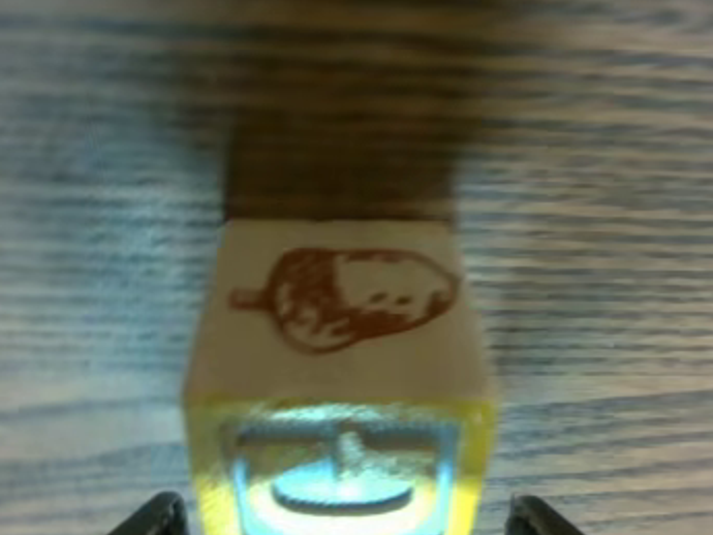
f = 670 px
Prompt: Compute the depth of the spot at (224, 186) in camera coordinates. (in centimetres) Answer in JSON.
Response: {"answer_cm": 8.2}

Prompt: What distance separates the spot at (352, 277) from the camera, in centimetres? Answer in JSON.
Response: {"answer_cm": 8.0}

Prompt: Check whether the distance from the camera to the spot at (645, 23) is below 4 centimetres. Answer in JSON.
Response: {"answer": false}

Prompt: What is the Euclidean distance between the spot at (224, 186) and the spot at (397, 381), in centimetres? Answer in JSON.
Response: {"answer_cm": 3.2}

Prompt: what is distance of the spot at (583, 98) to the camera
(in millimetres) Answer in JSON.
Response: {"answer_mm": 77}

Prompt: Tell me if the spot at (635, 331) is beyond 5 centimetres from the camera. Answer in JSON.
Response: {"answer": true}

